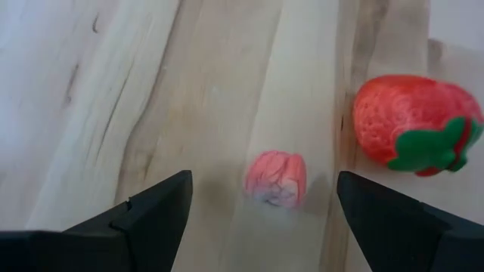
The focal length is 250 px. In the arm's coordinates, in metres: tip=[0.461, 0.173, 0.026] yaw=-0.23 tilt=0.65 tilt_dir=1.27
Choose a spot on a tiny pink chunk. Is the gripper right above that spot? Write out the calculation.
Tiny pink chunk: pixel (276, 174)
Going straight down, the gripper lands at: (266, 181)
Error right in the picture ≈ 0.003 m
Error up in the picture ≈ 0.002 m
Picture right, in the arm's axes = (cos(yaw), sin(yaw)) = (cos(-0.23), sin(-0.23)) = (0.974, -0.228)
Picture up, in the arm's axes = (-sin(yaw), cos(yaw)) = (0.228, 0.974)
Move = error right × picture right + error up × picture up = 0.003 × (0.974, -0.228) + 0.002 × (0.228, 0.974) = (0.003, 0.001) m
Target = tip + move = (0.461, 0.173) + (0.003, 0.001) = (0.464, 0.174) m
Distance to move = √(0.003² + 0.001²) = 0.003 m
Lined up (within 0.02 m)? 0.003 < 0.02, so yes
